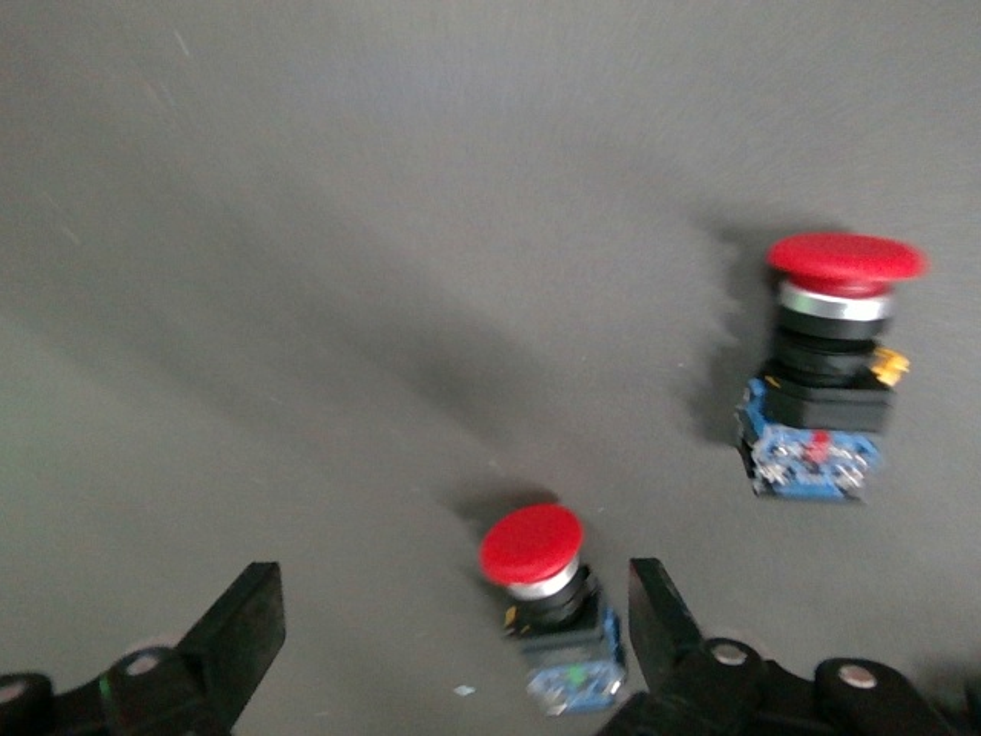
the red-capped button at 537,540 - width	3.7 centimetres
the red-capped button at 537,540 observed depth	20.7 centimetres
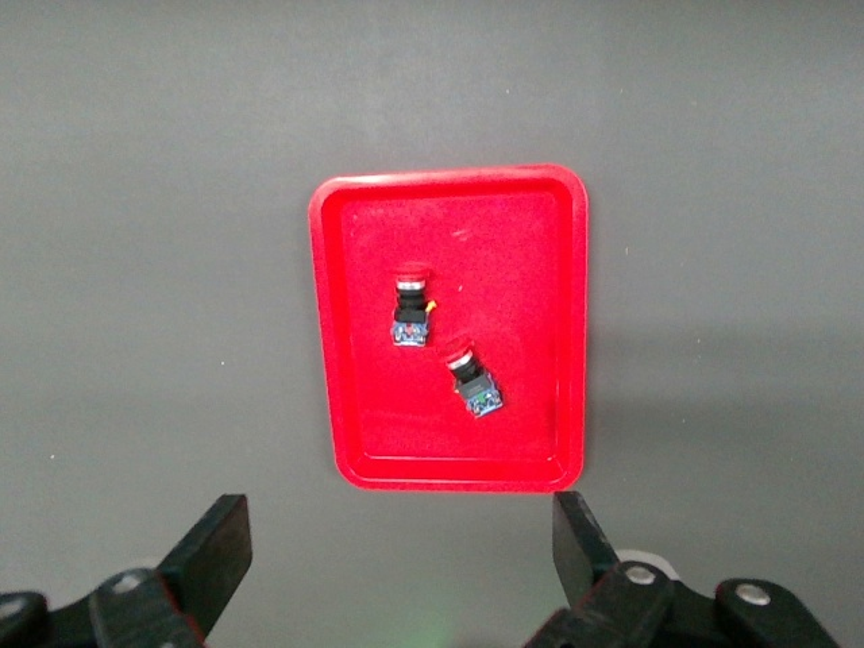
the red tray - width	26.7 centimetres
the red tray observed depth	52.0 centimetres
